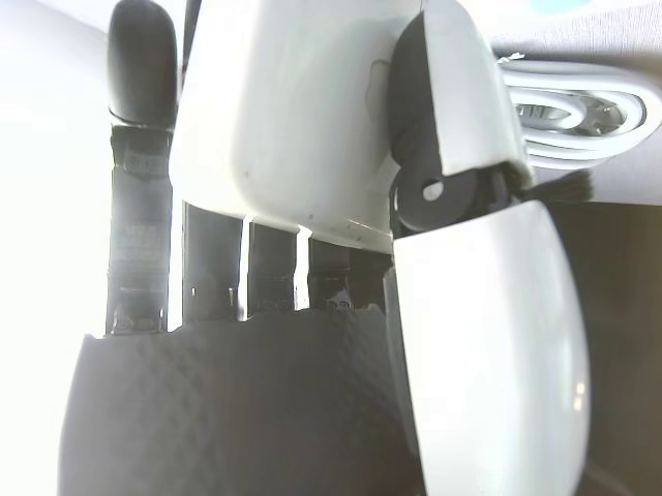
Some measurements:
Can you measure the point at (558, 136) to the point at (529, 82)?
1) 0.022 m
2) 0.045 m
3) 0.015 m
4) 0.031 m
2
How far back from the lens is the point at (548, 151)?
1) 0.192 m
2) 0.273 m
3) 0.387 m
1
does the point at (558, 136) sit further than 0.4 m away from the lens
1) Yes
2) No
2
Camera distance of the point at (529, 82)?
1) 0.229 m
2) 0.162 m
2
At what distance from the camera does the point at (582, 79) appear?
1) 0.156 m
2) 0.084 m
1
